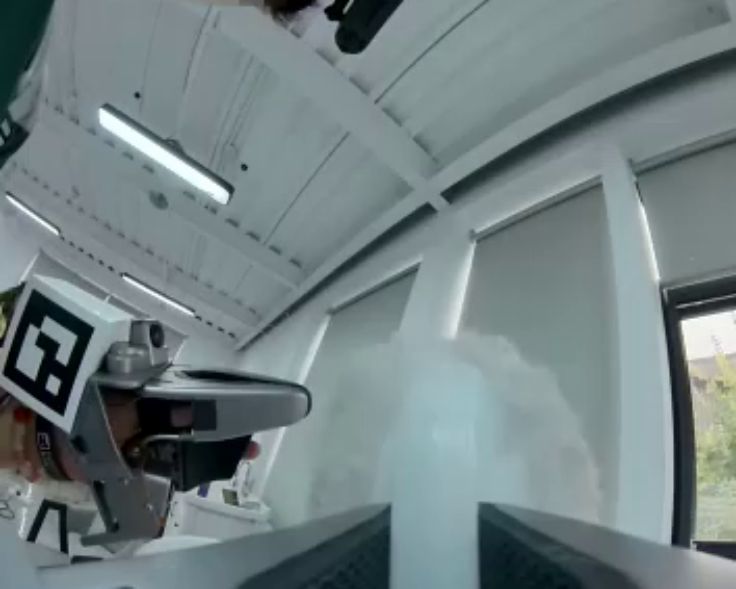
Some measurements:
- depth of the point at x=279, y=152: 215.8 cm
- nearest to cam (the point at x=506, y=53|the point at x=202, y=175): the point at x=506, y=53
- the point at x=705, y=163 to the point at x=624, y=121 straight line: 37.5 cm
